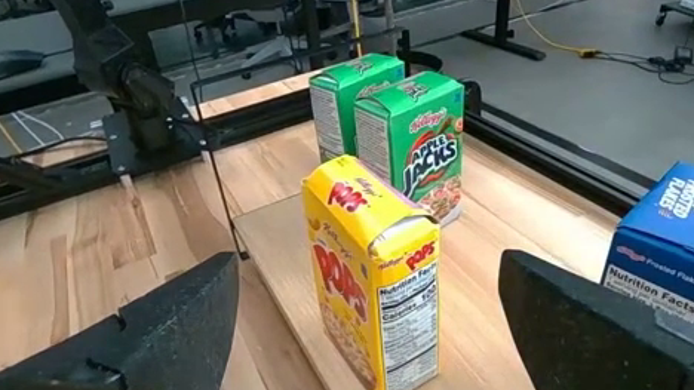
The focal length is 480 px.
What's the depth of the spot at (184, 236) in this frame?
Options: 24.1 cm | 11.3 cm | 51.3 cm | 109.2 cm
51.3 cm
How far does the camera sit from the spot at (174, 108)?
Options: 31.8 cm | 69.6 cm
69.6 cm
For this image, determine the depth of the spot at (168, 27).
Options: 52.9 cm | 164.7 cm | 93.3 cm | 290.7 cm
93.3 cm
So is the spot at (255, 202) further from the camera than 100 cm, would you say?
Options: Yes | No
No
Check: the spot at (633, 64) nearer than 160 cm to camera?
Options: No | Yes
No
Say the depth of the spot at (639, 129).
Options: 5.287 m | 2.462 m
2.462 m
